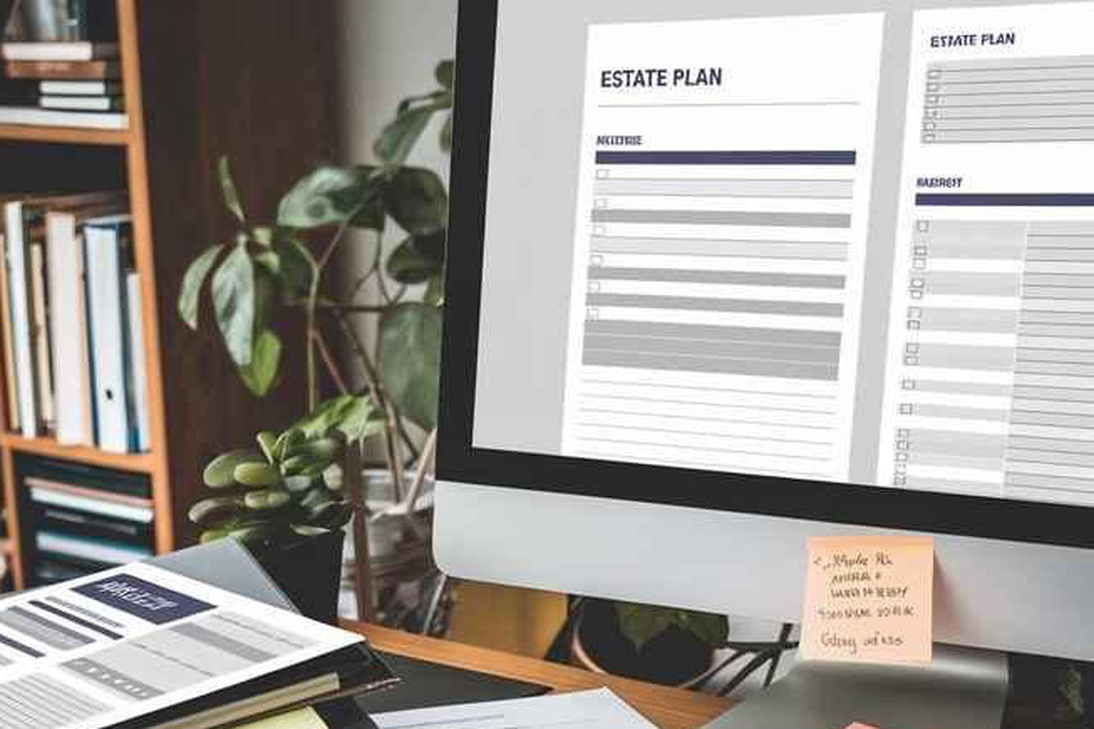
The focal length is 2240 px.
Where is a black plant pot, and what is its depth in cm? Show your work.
Location: (632, 659)
Endpoints: (575, 632), (707, 667)
Apparent size = sqrt((707 - 575)^2 + (667 - 632)^2) = 137 px
Physical size: about 9.9 cm
Depth = focal length * physical size / apparent size = 2240 * 9.9 / 137 = 161.9 cm
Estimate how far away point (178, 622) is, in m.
1.246
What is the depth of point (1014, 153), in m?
1.175
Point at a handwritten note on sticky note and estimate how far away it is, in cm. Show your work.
Location: (868, 600)
Endpoints: (801, 629), (932, 575)
Apparent size = sqrt((932 - 801)^2 + (629 - 575)^2) = 142 px
Physical size: about 7.8 cm
Depth = focal length * physical size / apparent size = 2240 * 7.8 / 142 = 123.0 cm
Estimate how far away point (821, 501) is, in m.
1.244
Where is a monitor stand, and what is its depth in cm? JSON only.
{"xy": [878, 703], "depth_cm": 133.0}
